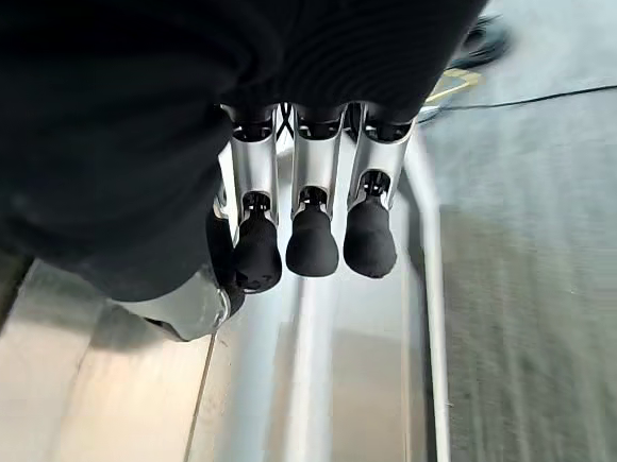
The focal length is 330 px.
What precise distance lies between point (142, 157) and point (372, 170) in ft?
0.30

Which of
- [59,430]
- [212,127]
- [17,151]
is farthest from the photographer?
[59,430]

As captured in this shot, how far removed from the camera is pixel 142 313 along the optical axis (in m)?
0.09

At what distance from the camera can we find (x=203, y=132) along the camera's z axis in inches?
2.50

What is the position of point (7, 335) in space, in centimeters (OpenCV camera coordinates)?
(-10.3, 3.6, 10.5)

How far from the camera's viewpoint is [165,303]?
90mm

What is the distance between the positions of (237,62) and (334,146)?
68mm

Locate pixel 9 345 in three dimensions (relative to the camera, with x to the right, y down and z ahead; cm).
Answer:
(-10.1, 3.9, 10.4)

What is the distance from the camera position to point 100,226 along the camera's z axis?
0.06 meters

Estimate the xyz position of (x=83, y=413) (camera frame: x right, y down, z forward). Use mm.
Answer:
(-78, 64, 108)

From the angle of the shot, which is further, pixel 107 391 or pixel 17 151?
pixel 107 391

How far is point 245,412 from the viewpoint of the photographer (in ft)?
0.51

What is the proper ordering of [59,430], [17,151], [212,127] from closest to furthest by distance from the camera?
1. [17,151]
2. [212,127]
3. [59,430]

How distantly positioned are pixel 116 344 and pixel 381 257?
0.348 feet

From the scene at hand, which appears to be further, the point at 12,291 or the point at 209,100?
the point at 12,291

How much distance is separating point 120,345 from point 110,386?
0.58 inches

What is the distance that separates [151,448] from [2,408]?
5.1cm

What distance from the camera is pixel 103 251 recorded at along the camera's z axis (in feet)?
0.21

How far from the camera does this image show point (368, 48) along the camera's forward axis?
0.07 m

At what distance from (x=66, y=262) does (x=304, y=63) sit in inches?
2.49

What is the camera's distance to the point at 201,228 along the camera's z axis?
0.268 feet

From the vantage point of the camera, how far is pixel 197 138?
63mm

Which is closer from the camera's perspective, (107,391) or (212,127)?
(212,127)
